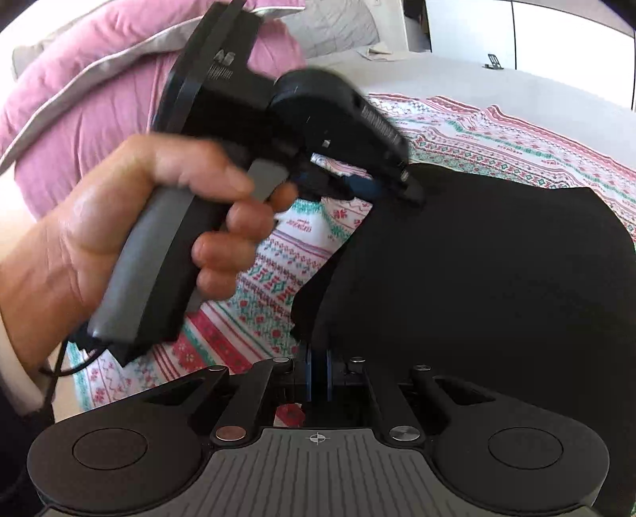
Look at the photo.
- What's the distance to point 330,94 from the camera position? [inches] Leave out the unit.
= 4.5
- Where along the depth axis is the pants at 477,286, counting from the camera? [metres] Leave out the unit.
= 0.174
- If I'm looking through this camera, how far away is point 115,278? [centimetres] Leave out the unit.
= 11.5
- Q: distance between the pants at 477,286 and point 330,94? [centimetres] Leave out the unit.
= 14.5
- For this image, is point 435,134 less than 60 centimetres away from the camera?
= Yes
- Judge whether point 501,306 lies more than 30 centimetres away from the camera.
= No
